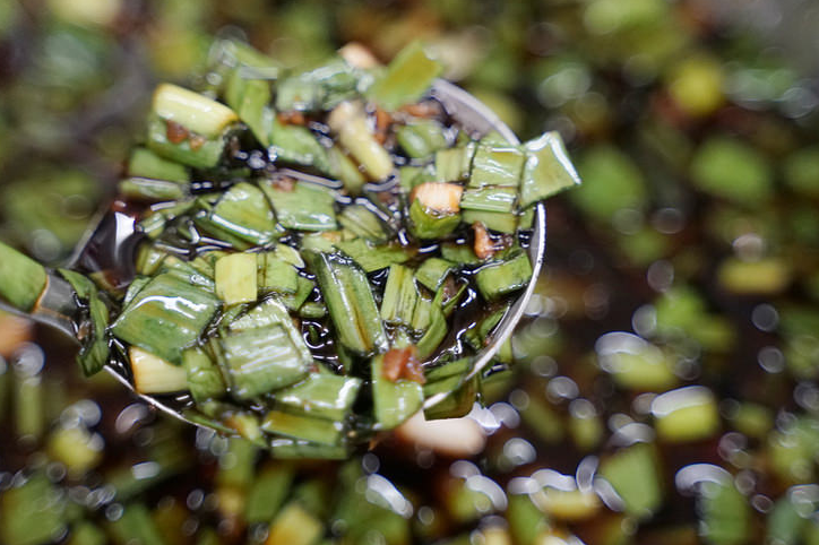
In the depth comparison of the point at (x=763, y=465) and the point at (x=319, y=265), the closer one is the point at (x=319, y=265).
In the depth comparison of the point at (x=301, y=483) and the green onion piece at (x=166, y=316), the closer one is the green onion piece at (x=166, y=316).
In this image, the depth of the point at (x=131, y=252) is roughly 0.141 meters.
